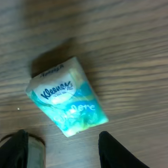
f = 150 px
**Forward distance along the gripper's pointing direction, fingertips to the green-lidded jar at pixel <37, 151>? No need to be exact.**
7 cm

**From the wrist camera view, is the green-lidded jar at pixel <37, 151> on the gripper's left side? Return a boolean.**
true

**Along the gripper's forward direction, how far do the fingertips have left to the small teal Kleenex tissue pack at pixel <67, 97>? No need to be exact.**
5 cm

